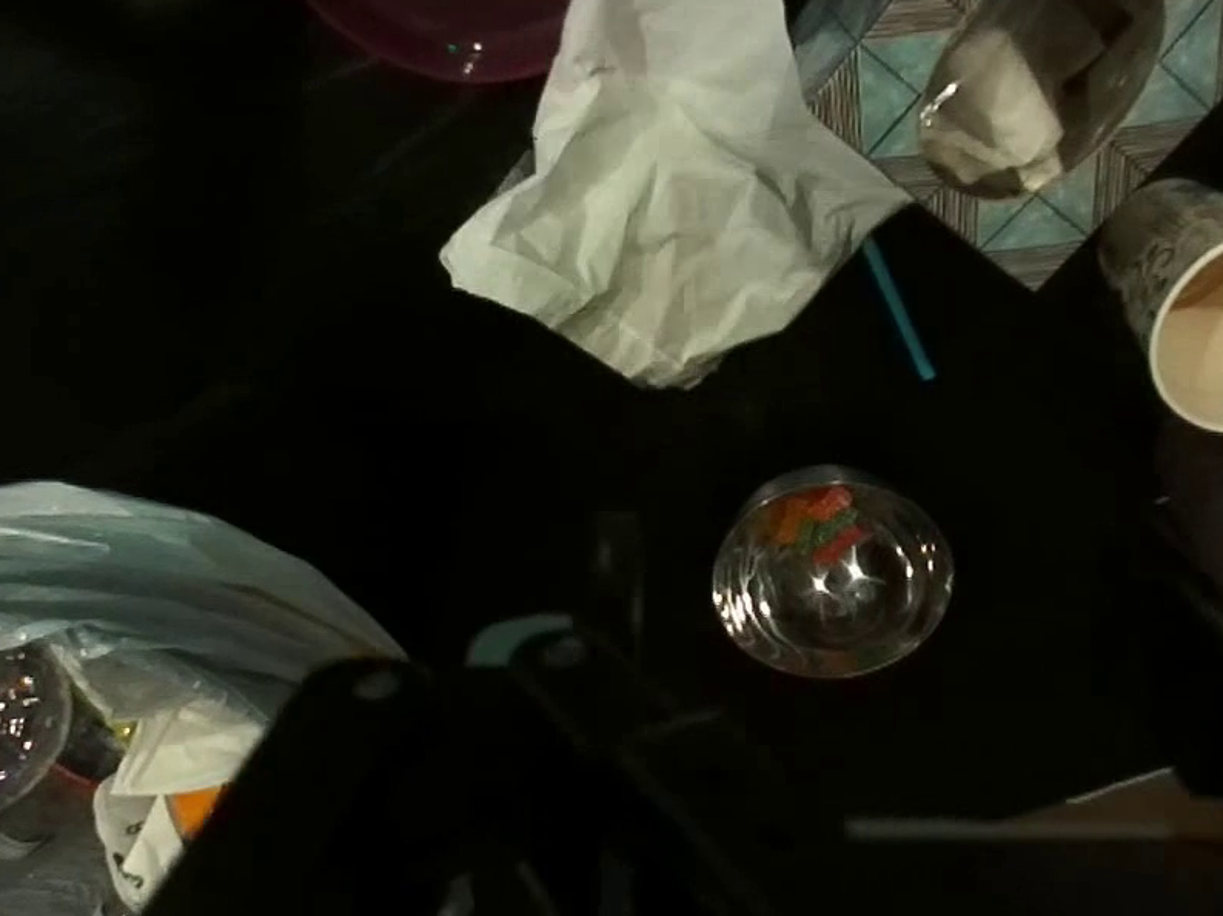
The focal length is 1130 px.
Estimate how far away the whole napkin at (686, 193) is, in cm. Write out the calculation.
Actual span ~ 18.0 cm
Opposite edges: (599, 358), (783, 11)
Span in pixels = sqrt((783 - 599)**2 + (358 - 11)**2) = 393 px
Distance from the camera = focal length * actual span / span in pixels = 1130 * 18.0 / 393 = 51.8 cm
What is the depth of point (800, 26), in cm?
45.7
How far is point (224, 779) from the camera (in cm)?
41.1
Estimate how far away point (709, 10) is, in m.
0.483
